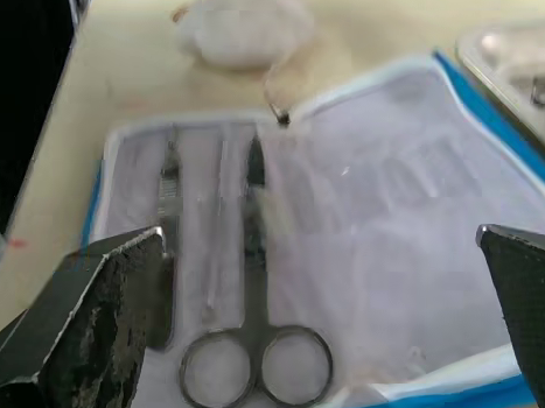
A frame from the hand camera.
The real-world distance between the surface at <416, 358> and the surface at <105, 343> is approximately 0.098 m.
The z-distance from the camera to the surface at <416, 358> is 0.134 m.
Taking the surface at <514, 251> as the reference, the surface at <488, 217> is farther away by 0.085 m.
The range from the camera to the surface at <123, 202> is 0.186 m.
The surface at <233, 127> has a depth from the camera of 0.225 m.
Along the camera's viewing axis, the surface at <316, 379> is 0.131 m out.
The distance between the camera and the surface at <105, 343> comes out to 0.068 m.
